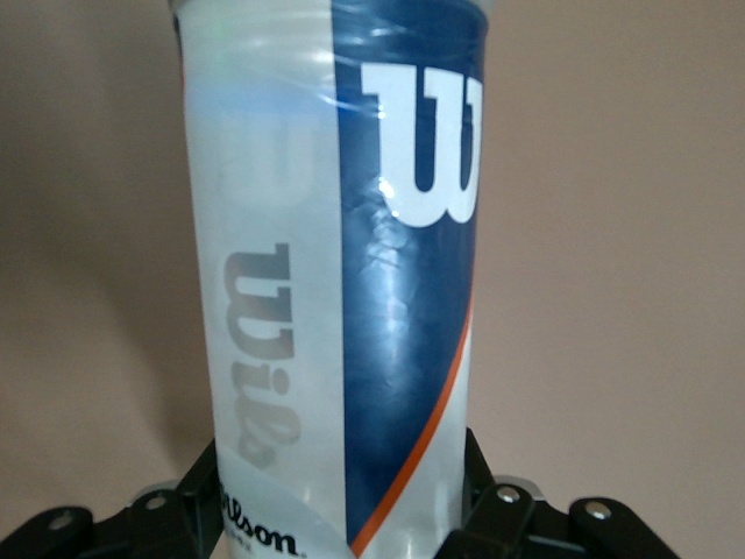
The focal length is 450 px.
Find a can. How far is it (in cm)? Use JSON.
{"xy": [338, 268], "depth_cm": 9.5}
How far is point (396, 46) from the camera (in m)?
0.088
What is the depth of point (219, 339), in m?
0.107
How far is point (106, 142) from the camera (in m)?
0.198
